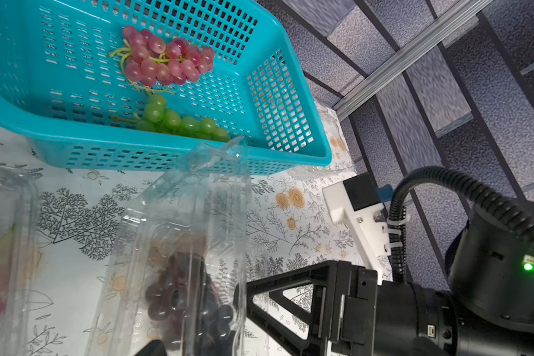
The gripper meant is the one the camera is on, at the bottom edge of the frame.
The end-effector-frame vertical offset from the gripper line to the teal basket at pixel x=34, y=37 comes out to 11.5 centimeters up.
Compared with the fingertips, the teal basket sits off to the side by 25.0 centimeters to the left.
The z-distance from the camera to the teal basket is 25.0 centimeters.
